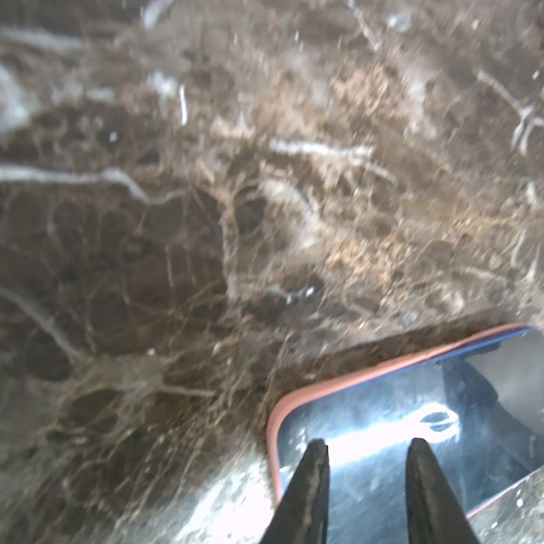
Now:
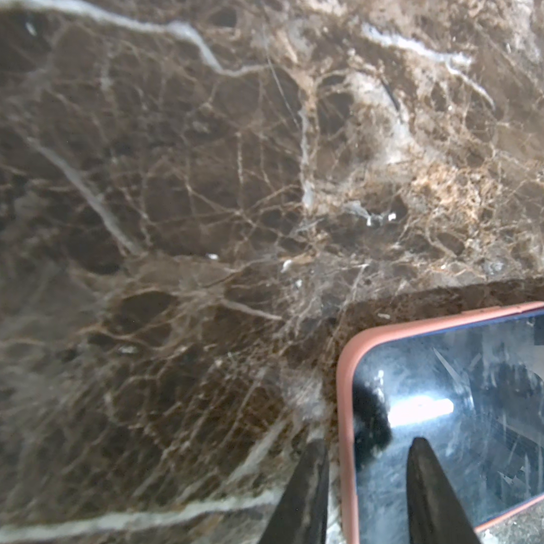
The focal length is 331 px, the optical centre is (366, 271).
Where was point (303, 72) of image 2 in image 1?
[220, 188]
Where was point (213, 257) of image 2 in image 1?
[151, 352]
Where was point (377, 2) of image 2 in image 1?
[282, 119]
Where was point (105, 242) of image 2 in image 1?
[57, 355]
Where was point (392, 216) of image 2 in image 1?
[309, 291]
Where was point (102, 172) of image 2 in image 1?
[51, 300]
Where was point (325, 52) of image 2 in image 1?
[239, 168]
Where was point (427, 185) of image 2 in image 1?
[340, 259]
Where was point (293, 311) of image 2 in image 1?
[225, 386]
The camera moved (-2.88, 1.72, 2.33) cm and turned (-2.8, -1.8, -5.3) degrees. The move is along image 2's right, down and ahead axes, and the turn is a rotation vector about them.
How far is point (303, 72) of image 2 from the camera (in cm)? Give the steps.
Match in image 1: (220, 188)
Lens distortion: small, but non-square pixels can throw off triangulation
Depth by eye ≈ 10.2 cm
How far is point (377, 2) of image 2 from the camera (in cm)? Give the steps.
Match in image 1: (282, 119)
Lens distortion: small, but non-square pixels can throw off triangulation
Depth by eye ≈ 11.3 cm
